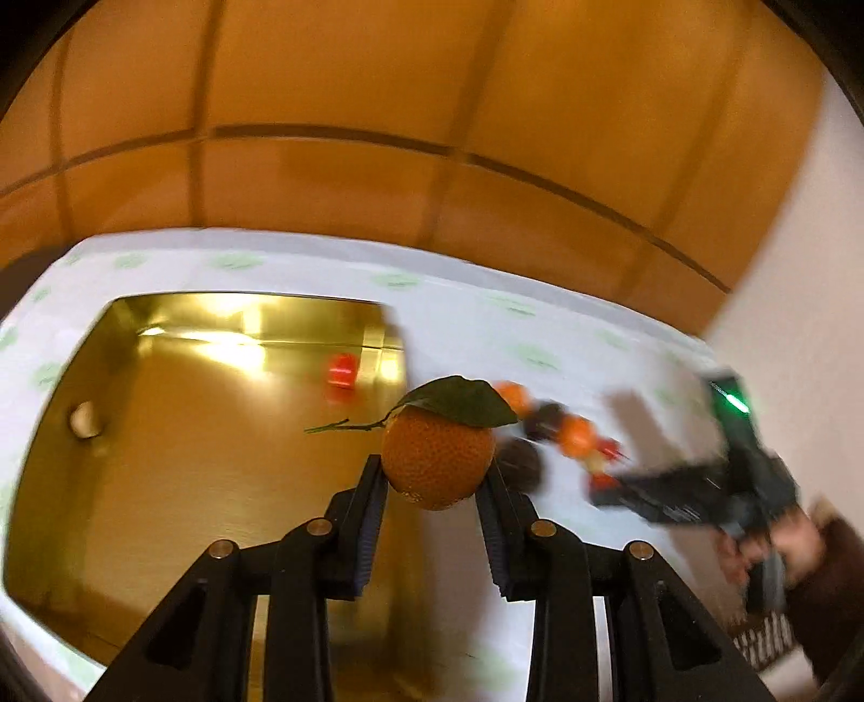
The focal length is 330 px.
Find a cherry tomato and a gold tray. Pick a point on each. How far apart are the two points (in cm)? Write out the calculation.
Cherry tomato: at (343, 366), depth ≈ 26.0 cm
Gold tray: at (205, 388), depth ≈ 23.1 cm
Difference in the image plane ≈ 11.9 cm
Depth difference = 26.0 - 23.1 = 2.9 cm
Total distance = √(difference in the image plane² + depth difference²) = √(11.9² + 2.9²) = 12.2 cm
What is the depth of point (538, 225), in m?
0.472
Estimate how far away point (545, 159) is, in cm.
38.5
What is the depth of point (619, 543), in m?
0.240
